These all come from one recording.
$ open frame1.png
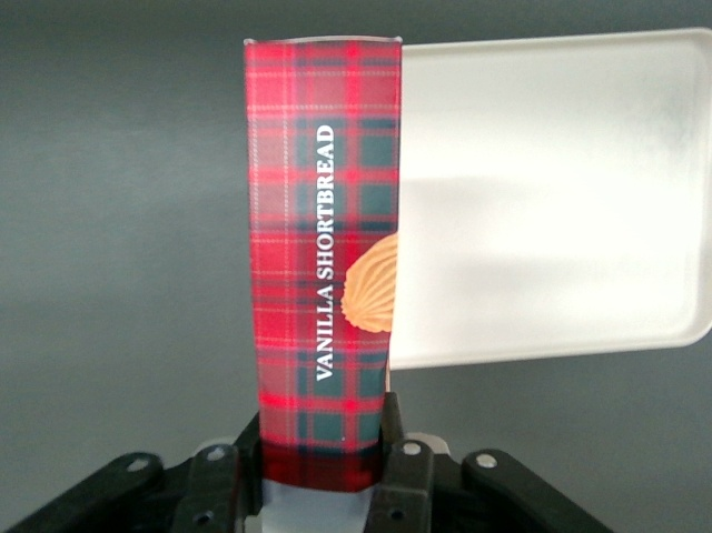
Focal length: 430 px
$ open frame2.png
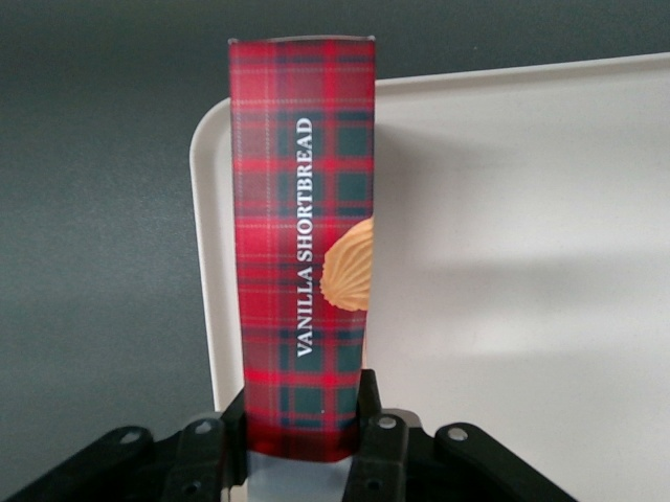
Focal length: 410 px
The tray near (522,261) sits 22.8 cm from the camera.
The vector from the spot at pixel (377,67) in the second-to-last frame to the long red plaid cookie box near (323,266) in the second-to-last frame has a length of 5.3 cm.
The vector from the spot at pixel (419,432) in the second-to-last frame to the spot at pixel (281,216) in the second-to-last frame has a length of 33.2 cm.
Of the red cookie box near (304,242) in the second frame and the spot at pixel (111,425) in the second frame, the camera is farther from the spot at pixel (111,425) in the second frame.
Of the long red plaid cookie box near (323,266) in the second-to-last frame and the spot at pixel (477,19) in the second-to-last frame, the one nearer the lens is the long red plaid cookie box near (323,266) in the second-to-last frame.
